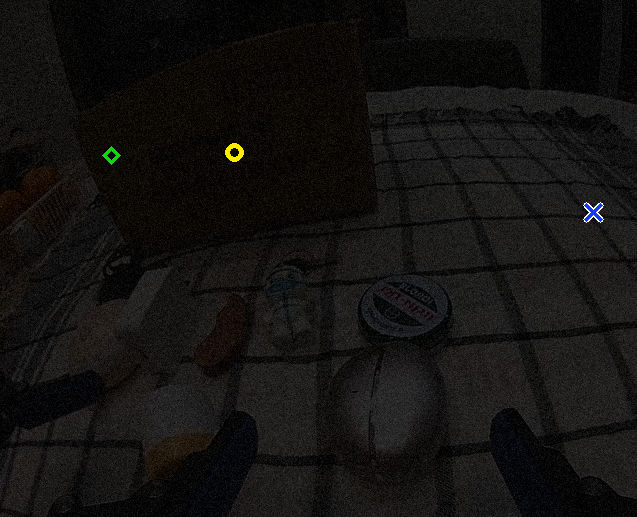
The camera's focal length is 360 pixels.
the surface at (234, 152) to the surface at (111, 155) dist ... 4 inches
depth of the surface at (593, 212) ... 9 inches
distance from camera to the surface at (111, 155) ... 10 inches
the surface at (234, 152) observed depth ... 10 inches
